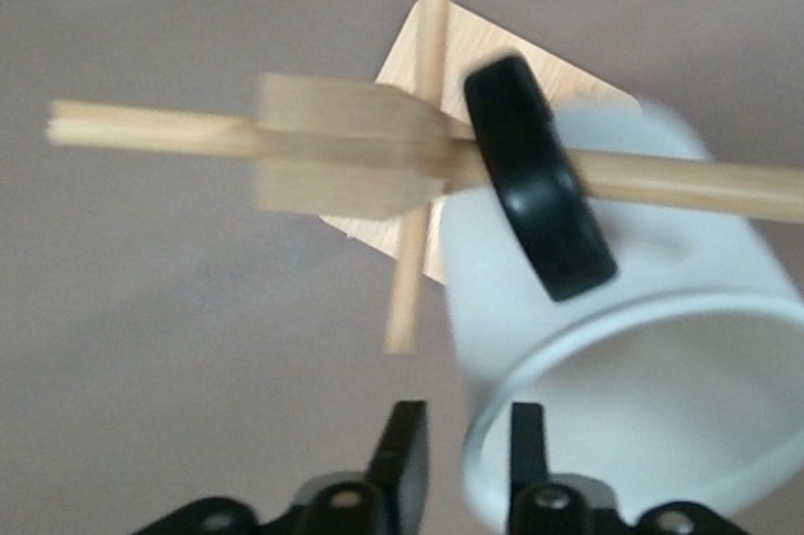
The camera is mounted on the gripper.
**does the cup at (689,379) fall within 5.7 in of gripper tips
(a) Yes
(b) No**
(a) Yes

